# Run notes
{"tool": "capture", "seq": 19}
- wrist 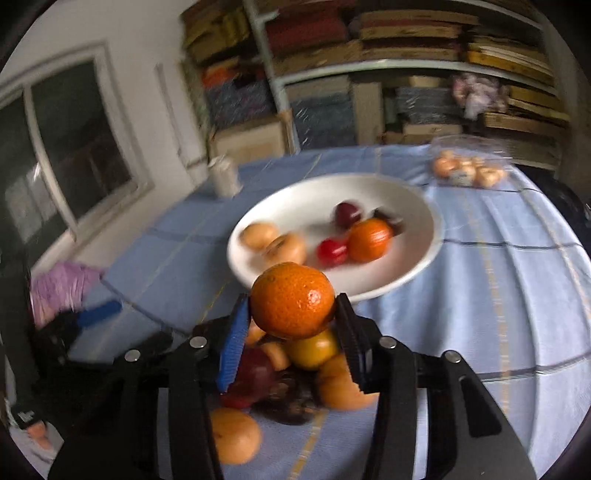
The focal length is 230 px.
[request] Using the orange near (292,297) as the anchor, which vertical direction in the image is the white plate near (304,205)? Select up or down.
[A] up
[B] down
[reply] [A] up
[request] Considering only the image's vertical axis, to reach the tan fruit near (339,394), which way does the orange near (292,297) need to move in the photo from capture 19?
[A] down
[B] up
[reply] [A] down
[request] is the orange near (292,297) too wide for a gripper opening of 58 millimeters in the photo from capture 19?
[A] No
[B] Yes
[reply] [A] No
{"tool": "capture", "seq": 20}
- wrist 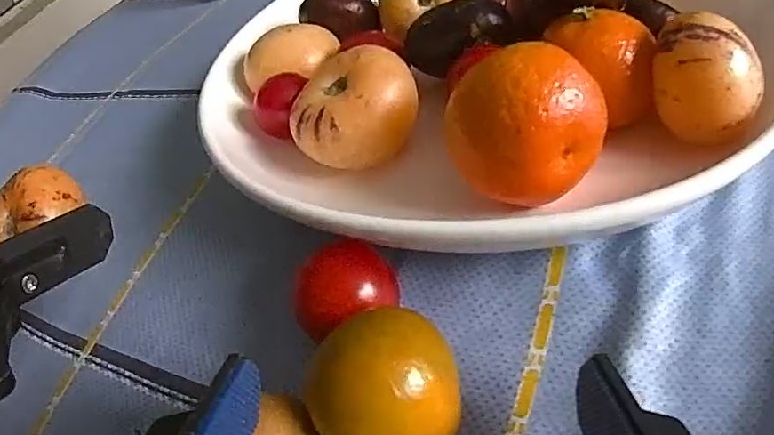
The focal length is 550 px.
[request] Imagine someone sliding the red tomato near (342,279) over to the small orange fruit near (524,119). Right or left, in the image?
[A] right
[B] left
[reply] [A] right
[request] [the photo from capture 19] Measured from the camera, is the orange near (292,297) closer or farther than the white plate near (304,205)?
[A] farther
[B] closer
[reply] [B] closer
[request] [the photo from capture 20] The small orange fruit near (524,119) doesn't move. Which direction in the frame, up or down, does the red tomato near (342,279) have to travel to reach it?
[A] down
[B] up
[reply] [B] up
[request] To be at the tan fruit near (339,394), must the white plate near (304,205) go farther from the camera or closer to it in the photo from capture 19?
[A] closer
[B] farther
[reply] [A] closer
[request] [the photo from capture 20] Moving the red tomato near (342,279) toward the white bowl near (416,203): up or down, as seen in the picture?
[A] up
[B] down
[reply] [A] up
